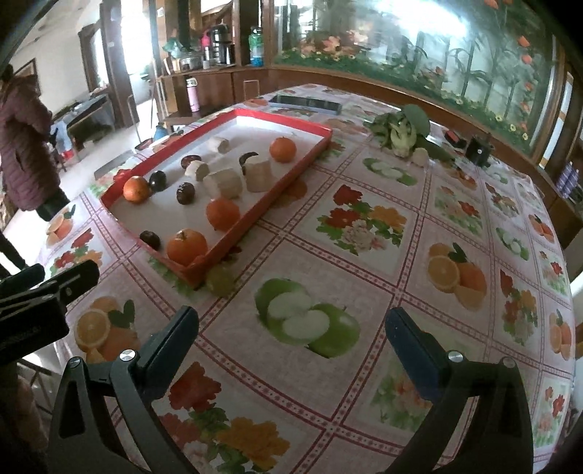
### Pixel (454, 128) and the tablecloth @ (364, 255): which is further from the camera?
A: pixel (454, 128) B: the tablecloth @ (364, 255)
A: pixel (454, 128)

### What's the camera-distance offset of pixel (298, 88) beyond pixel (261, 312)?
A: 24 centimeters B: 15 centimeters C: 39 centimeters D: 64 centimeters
C: 39 centimeters

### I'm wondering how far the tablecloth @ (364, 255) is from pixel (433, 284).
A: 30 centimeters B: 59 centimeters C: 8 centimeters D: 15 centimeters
C: 8 centimeters

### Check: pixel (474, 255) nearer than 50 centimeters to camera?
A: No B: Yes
B: Yes

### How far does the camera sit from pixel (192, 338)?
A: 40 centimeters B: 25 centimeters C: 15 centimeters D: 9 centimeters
D: 9 centimeters

